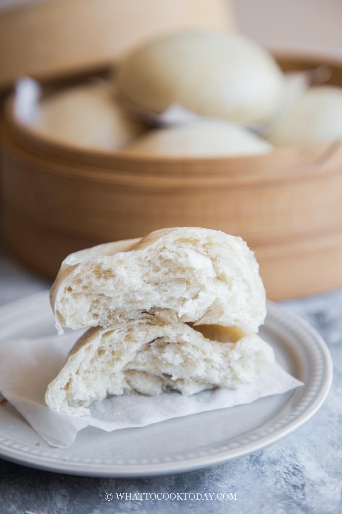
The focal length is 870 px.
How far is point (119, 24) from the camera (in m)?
0.55
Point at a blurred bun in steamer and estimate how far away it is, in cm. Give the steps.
Location: (203, 76)
Edges: (119, 66), (283, 84)
Size in the image = sqrt((283 - 119)^2 + (84 - 66)^2) = 165 px
Real size ≈ 8.8 cm
Depth = focal length * real size / size in the image = 870 * 8.8 / 165 = 46.4 cm
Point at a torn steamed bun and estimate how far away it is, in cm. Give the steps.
Location: (156, 362)
Edges: (50, 384), (270, 347)
Size in the image = sqrt((270 - 50)^2 + (384 - 347)^2) = 223 px
Real size ≈ 8.0 cm
Depth = focal length * real size / size in the image = 870 * 8.0 / 223 = 31.2 cm
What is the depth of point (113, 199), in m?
0.40
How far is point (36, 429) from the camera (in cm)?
29.0
